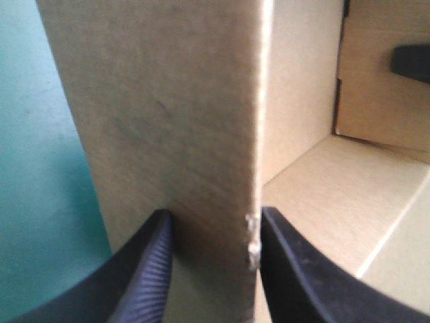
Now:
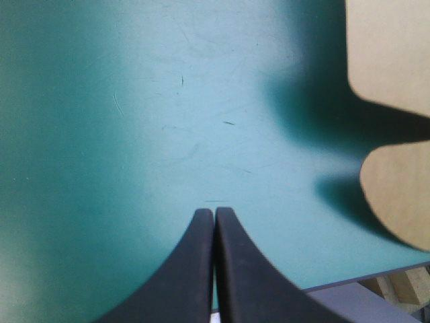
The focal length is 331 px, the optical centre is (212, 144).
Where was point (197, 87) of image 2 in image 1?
out of view
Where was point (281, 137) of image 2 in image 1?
out of view
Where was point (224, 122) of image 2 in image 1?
out of view
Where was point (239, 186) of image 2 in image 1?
out of view
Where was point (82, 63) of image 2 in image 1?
out of view
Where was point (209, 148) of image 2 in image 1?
out of view
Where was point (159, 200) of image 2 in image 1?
out of view
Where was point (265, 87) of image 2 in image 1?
out of view
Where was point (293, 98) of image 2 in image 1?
out of view
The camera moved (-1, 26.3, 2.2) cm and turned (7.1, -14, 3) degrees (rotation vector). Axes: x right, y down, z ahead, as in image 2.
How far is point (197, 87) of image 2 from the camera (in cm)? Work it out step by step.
Same point in image 1: out of view, so can't triangulate
Depth ≈ 23.9 cm
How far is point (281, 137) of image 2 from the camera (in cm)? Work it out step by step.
Same point in image 1: out of view, so can't triangulate
Depth ≈ 24.6 cm
